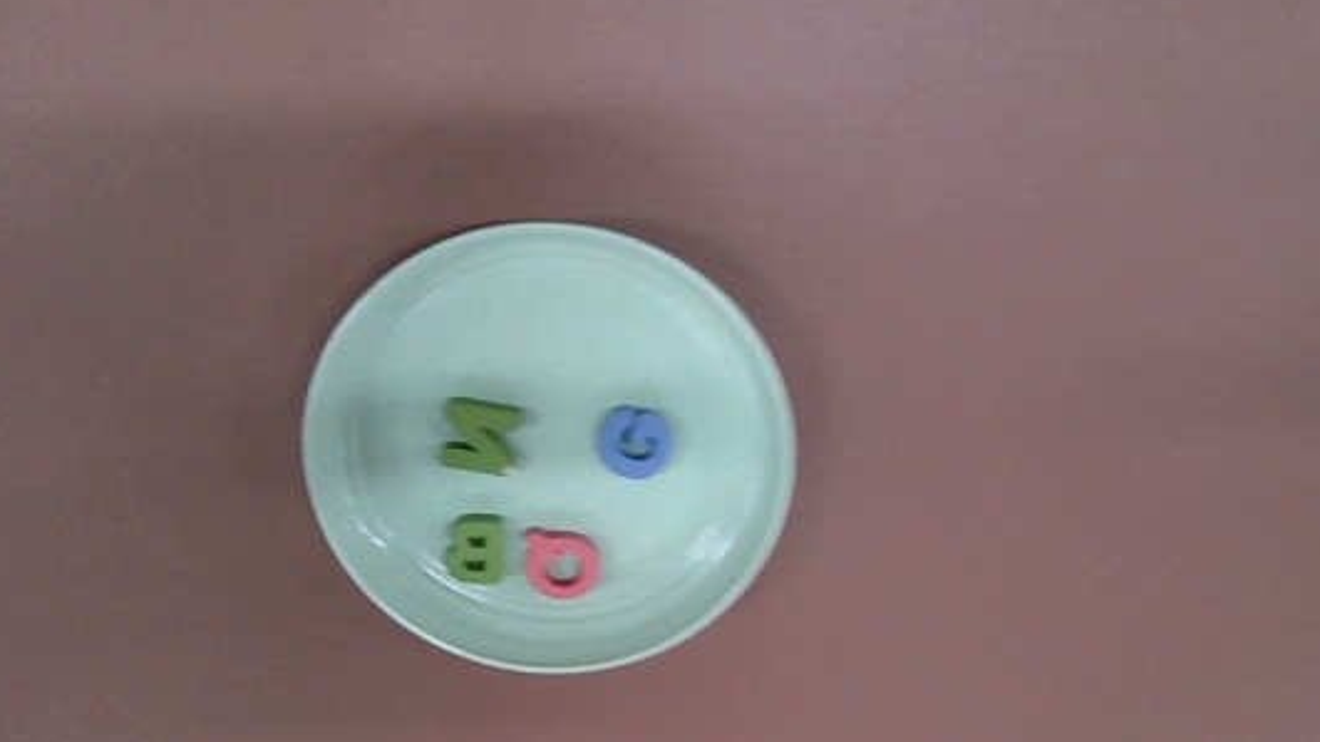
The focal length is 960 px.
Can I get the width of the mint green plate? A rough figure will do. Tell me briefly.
roughly 196 mm
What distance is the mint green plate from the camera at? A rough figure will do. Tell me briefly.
392 mm from the camera.
